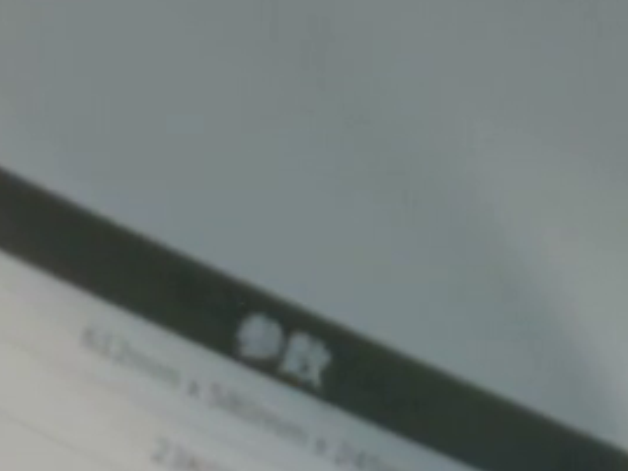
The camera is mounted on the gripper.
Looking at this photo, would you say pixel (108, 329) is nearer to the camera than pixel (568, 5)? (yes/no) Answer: No
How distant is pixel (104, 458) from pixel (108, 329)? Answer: Roughly 15 millimeters.
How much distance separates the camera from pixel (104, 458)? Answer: Estimated at 156 millimeters.
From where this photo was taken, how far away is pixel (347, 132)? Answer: 137 millimeters, roughly.
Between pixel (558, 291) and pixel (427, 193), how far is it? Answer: Roughly 16 millimeters in a straight line.
